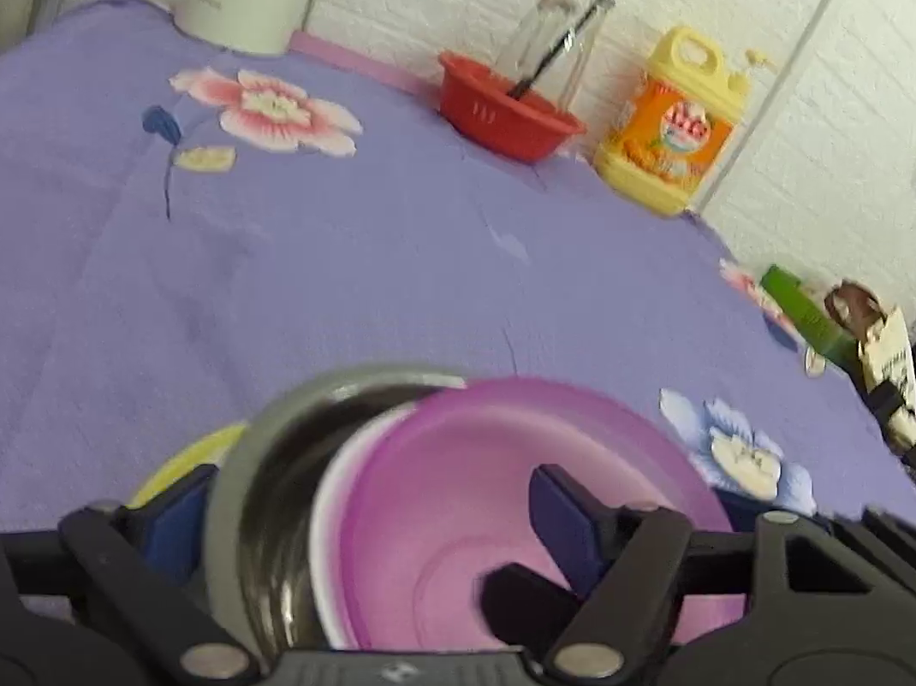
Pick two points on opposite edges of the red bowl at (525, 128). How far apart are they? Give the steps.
True size ≈ 14.0 cm
Edge pixels: (443, 82), (557, 147)
Size in the image = √((557 − 443)² + (147 − 82)²) = 131 px
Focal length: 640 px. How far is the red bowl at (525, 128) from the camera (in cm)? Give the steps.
Depth = focal length × true size / size in the image = 640 × 14.0 / 131 = 68.4 cm
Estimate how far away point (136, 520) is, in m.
0.100
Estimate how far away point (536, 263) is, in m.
0.464
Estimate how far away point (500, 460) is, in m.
0.159
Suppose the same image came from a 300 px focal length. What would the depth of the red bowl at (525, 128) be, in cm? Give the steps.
Depth = focal length × true size / size in the image = 300 × 14.0 / 131 = 32.1 cm
